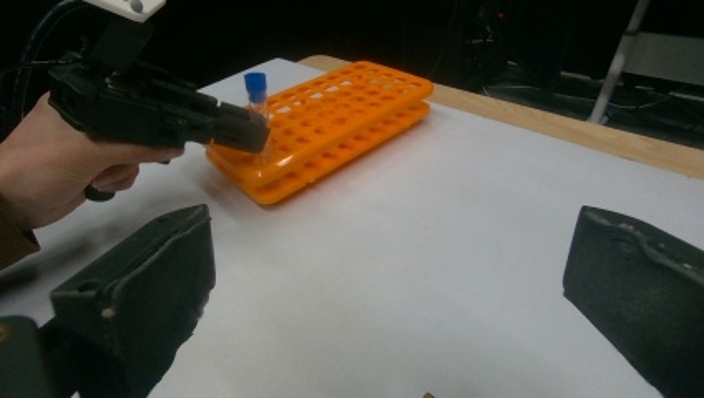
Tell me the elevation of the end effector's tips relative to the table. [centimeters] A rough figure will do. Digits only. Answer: 14
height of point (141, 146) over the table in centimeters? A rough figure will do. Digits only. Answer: 10
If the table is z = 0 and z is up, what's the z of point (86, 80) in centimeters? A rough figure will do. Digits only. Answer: 14
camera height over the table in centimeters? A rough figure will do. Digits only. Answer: 22
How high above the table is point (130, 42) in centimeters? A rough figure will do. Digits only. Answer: 16
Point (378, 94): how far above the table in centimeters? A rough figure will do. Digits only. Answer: 5
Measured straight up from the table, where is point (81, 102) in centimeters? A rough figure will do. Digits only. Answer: 13
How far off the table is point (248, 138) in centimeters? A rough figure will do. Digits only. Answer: 8
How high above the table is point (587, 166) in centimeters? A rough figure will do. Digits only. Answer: 0
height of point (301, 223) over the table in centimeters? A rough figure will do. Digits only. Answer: 0
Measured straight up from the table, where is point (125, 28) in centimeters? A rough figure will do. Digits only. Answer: 16
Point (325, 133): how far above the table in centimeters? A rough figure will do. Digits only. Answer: 4
